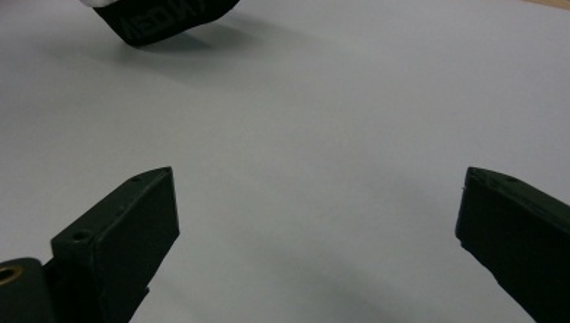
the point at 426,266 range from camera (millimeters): 136
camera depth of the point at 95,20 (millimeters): 272
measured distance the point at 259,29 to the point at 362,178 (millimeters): 171
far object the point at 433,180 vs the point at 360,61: point at 360,61
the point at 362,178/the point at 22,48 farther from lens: point at 22,48
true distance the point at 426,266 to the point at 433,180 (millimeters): 50
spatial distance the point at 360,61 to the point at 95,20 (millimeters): 230
